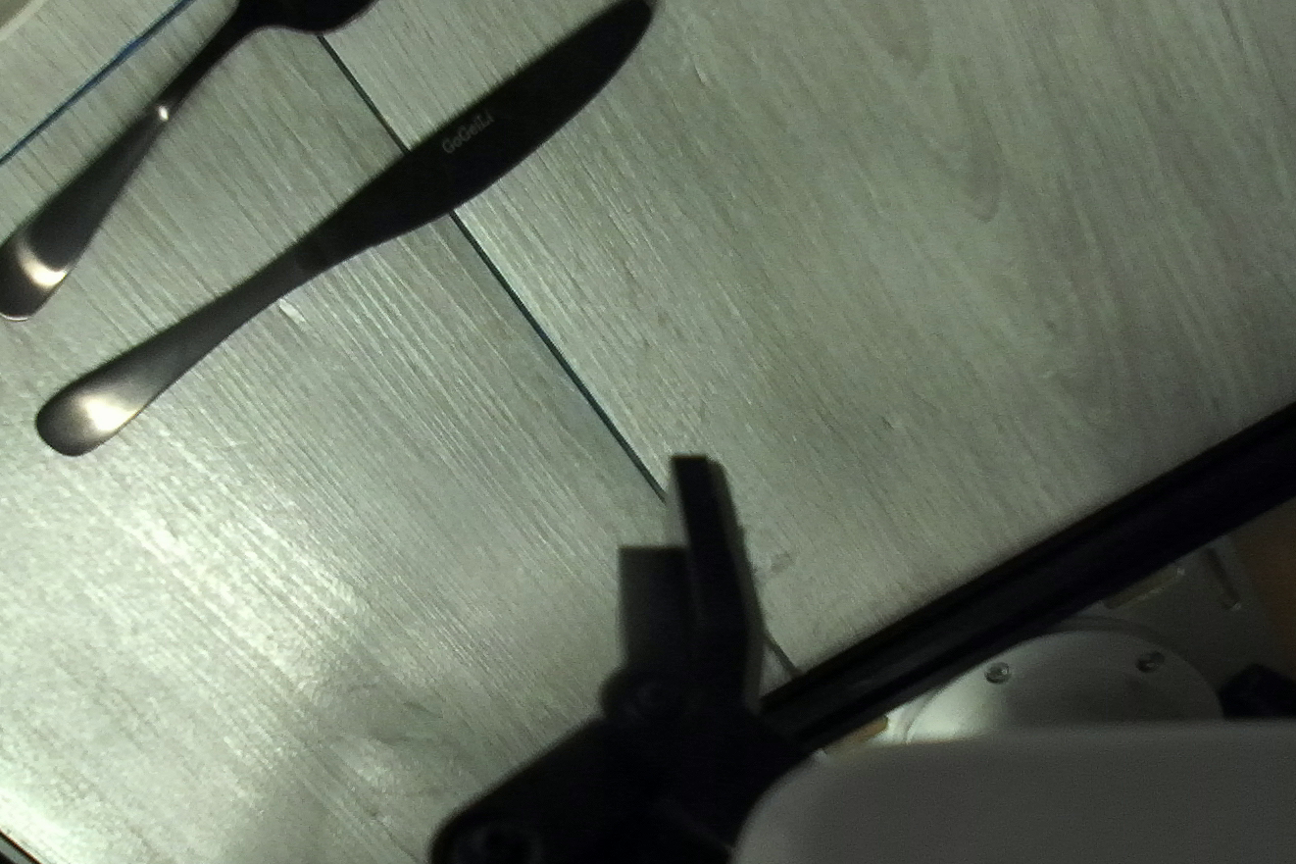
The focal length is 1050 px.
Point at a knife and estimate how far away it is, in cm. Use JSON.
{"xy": [509, 123], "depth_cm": 31.7}
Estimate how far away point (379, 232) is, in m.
0.331
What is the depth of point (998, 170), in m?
0.325
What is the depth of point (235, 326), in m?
0.344
